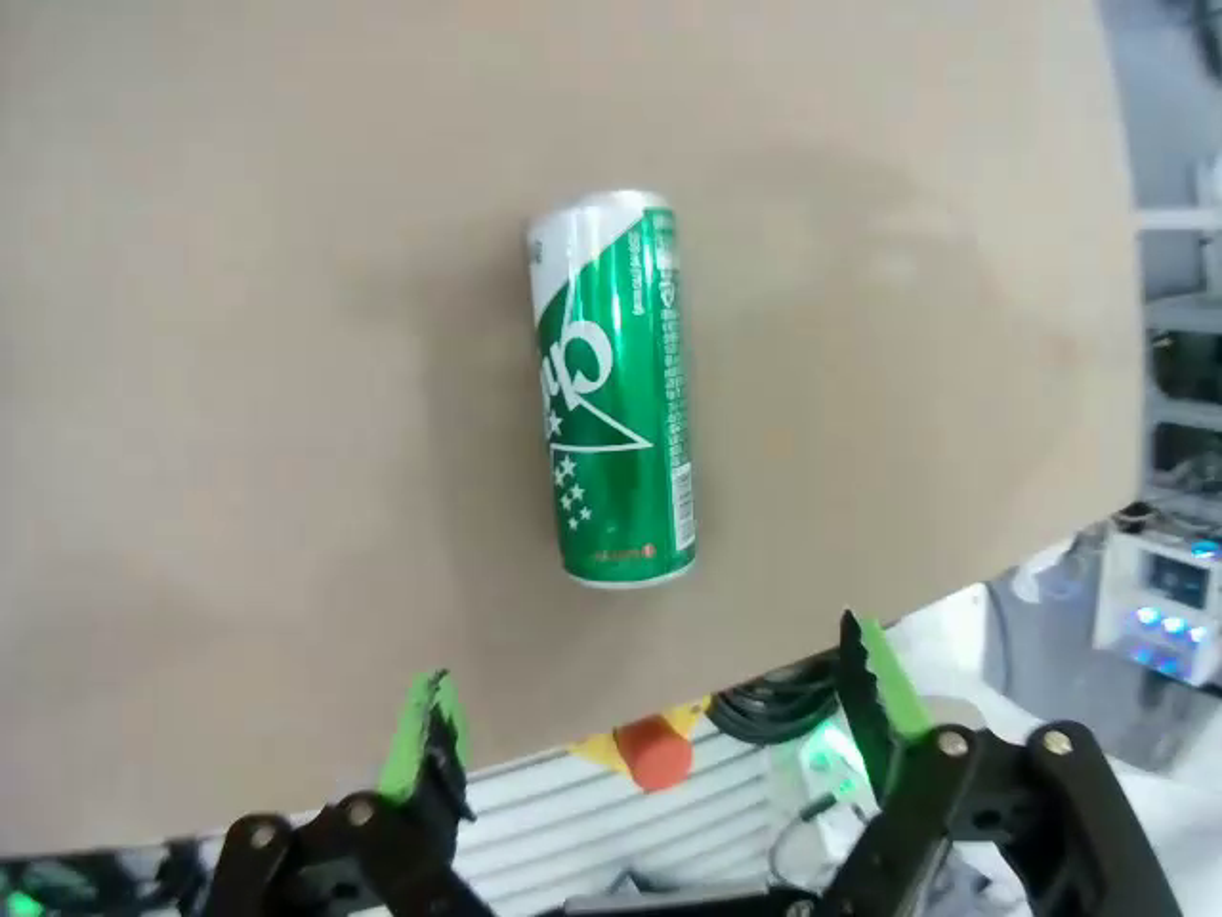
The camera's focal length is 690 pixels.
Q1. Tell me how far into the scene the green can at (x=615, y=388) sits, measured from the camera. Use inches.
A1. 8.8 inches

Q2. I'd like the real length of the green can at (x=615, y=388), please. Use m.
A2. 0.132 metres

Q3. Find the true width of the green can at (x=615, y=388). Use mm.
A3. 49 millimetres

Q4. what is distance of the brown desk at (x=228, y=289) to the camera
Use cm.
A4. 21.5 centimetres

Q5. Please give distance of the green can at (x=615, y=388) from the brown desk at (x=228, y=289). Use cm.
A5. 14.4 centimetres

